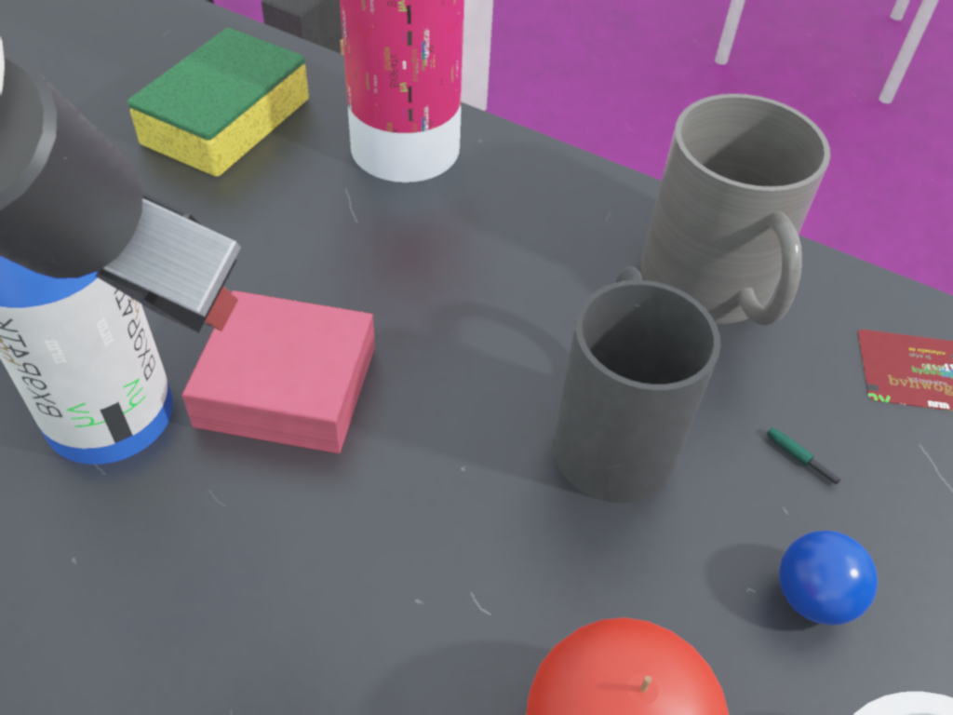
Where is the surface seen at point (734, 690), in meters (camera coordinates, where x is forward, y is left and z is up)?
(0.418, -0.117, -0.150)

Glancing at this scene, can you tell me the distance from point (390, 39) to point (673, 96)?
166.7 centimetres

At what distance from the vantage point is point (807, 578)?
41.7 cm

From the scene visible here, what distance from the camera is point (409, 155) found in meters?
0.612

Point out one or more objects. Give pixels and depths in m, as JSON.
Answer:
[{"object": "ball", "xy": [828, 577], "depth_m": 0.413}, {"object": "plug", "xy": [799, 453], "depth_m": 0.494}]

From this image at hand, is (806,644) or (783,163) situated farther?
(783,163)

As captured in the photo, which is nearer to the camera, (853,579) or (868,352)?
(853,579)

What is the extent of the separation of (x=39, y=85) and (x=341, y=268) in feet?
1.276

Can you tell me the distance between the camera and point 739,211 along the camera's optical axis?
0.492 meters

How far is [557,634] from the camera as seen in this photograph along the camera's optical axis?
16.98 inches

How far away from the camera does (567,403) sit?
17.82 inches

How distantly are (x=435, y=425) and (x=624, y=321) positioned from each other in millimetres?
118

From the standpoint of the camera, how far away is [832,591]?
41.2 cm

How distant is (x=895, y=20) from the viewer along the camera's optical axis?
2337 millimetres

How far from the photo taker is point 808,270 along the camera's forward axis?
1.942 ft

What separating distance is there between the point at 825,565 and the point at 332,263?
0.331m

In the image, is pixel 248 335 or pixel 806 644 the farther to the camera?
pixel 248 335

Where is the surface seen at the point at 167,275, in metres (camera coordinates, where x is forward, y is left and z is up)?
(0.231, 0.077, 0.021)
